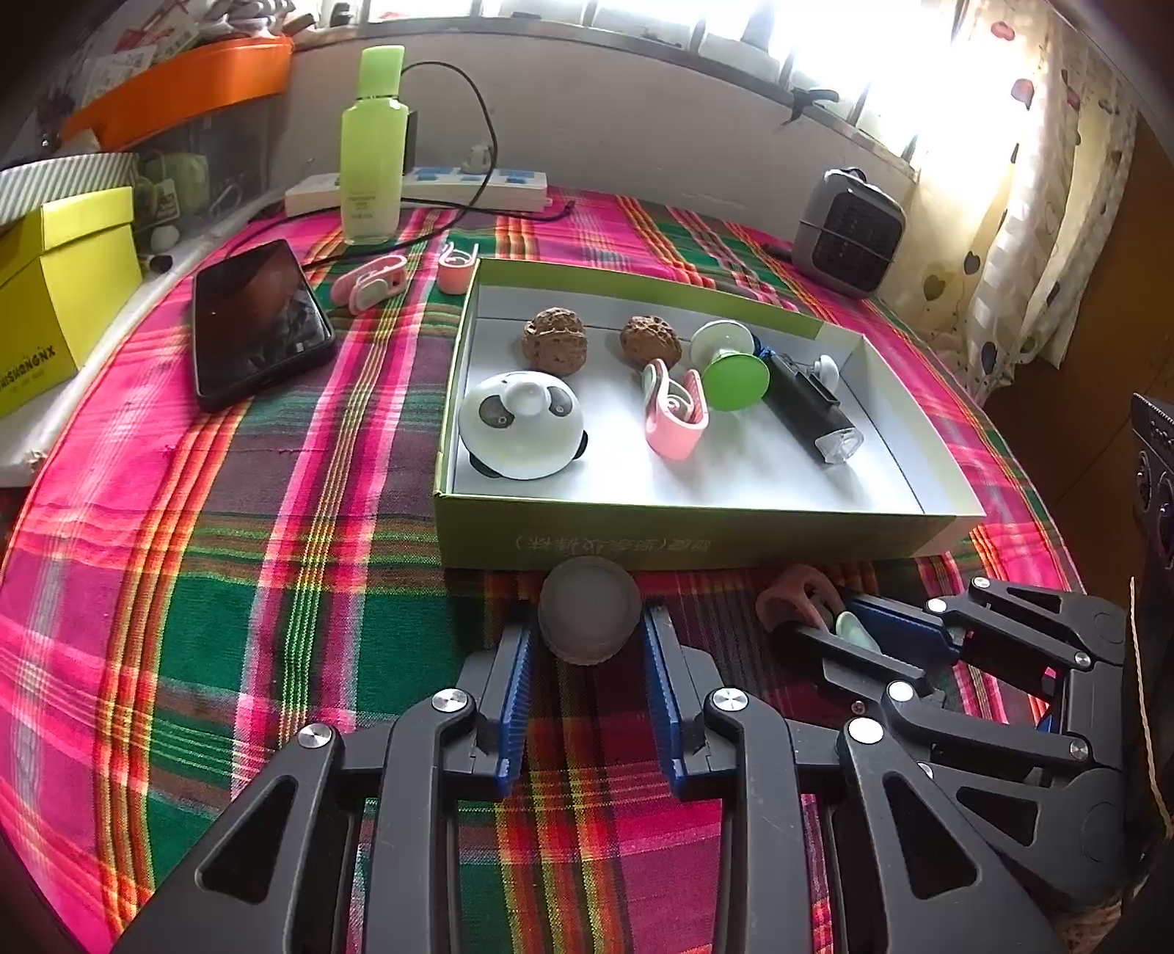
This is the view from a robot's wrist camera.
1. Suppose the lens is sharp at the distance of the frosted round cap seen at [588, 604]. Is the grey heater blurry from being in front of the focus or behind the focus?
behind the focus
2. If the grey heater were pushed directly toward the centre of the photo, which way would it move in the image, right or left?
left
3. If the image were displayed upside down on a monitor, which of the frosted round cap seen at [588, 604] or the grey heater would a viewer see further down the screen?
the grey heater
4. Pulling a blind down over this picture from the top, which disappears first: the frosted round cap seen at [588, 604] or the grey heater?
the grey heater
5. If the robot was trying to centre the grey heater, did its aim overshoot to the left?
yes
6. To get the frosted round cap seen at [588, 604] sliding away from the green bottle seen at [356, 187], which side of it do I hit, right or left, camera view?
left
